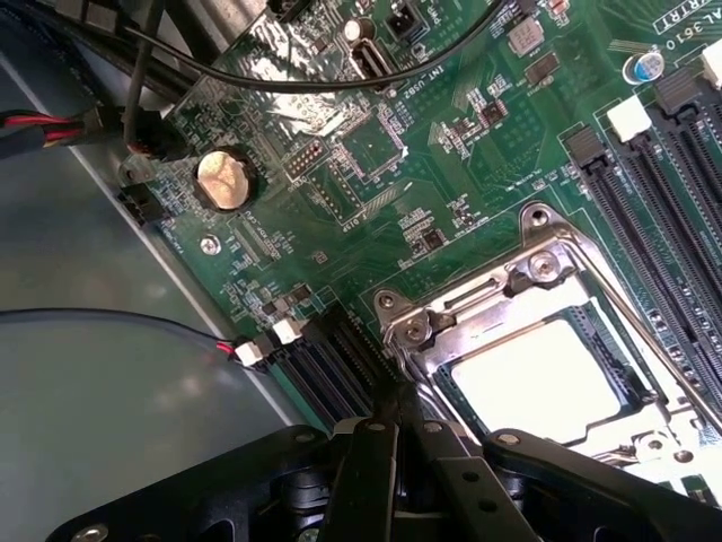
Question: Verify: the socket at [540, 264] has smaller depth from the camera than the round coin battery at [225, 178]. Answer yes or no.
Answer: Yes.

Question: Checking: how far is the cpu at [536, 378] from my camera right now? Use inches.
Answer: ~6 in.

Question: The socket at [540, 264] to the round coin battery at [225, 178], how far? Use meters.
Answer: ~0.11 m.

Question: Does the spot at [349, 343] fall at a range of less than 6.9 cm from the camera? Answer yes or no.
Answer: No.

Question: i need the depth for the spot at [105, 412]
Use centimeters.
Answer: ~13 cm.

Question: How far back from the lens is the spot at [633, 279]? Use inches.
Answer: ~5 in.

